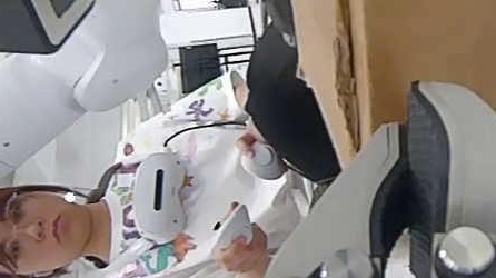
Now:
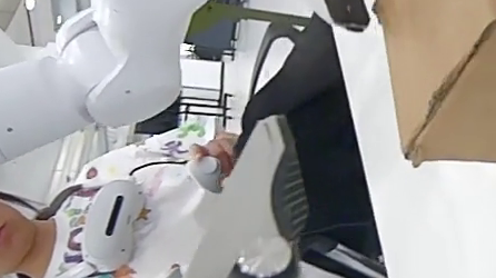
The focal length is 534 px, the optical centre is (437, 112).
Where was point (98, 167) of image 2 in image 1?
[133, 142]
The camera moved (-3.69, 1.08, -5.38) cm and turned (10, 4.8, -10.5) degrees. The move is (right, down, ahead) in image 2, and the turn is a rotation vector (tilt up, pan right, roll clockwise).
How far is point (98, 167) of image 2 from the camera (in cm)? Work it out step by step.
Match in image 1: (133, 142)
Lens distortion: too large to triangulate
Estimated depth: about 99.4 cm
